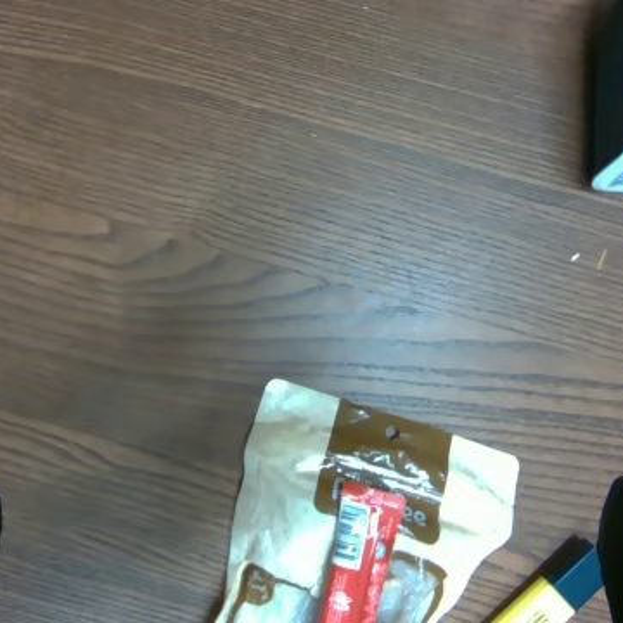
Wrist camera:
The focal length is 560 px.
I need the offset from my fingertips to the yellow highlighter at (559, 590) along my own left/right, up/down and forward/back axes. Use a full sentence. To touch the yellow highlighter at (559, 590), the robot must shift its gripper 5.9in to the right, 8.1in down and 5.6in forward.
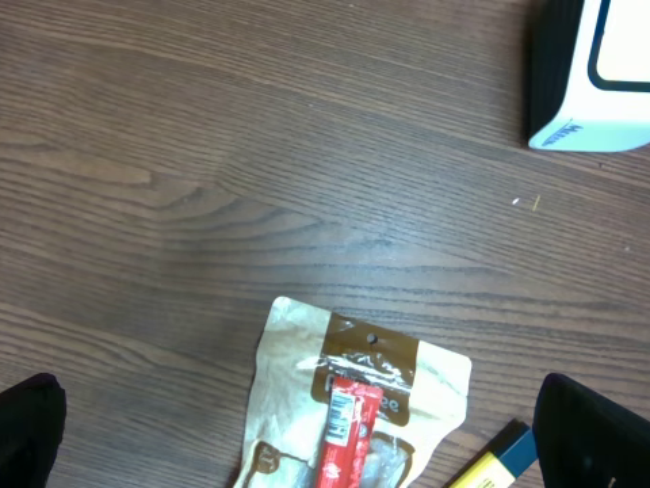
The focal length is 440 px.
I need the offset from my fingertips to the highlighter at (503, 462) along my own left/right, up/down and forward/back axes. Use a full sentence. To touch the highlighter at (503, 462), the robot must shift its gripper 5.9in to the right, 8.1in down and 5.6in forward.
